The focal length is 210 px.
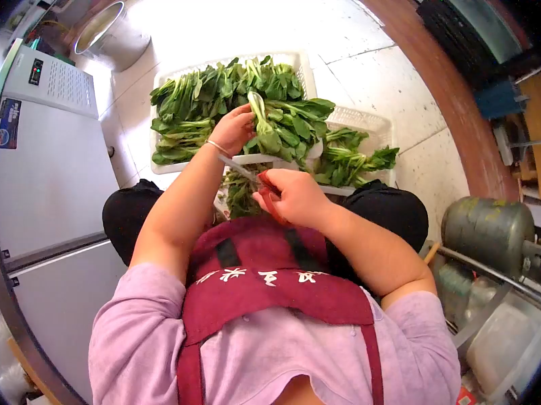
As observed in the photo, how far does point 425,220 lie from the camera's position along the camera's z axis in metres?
0.353

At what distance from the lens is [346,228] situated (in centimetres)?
27.9

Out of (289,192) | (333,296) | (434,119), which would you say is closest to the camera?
(333,296)

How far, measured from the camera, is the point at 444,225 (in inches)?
30.22

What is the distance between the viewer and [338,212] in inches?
11.60

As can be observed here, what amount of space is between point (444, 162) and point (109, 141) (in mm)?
1787

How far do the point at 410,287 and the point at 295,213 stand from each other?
0.221 metres

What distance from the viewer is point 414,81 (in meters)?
0.790

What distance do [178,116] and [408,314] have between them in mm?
633

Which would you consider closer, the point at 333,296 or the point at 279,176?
the point at 333,296

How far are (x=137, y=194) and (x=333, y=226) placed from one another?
18.22 inches

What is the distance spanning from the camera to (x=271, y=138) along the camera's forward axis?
37.0 centimetres

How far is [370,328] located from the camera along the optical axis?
0.177m

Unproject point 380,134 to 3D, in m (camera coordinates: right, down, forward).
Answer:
(0.451, -0.281, 0.736)

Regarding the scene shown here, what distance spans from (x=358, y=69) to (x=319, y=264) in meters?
0.932

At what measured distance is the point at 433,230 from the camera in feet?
2.649

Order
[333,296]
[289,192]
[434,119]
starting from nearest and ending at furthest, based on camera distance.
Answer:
1. [333,296]
2. [289,192]
3. [434,119]

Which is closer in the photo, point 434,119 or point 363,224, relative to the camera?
point 363,224

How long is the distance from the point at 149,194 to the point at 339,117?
0.711 meters

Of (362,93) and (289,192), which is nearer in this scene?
(289,192)

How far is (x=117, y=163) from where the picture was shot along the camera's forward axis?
852mm

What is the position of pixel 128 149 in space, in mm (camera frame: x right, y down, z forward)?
(-711, -279, 846)

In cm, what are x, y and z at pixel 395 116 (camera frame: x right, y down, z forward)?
(58.5, -40.8, 78.7)
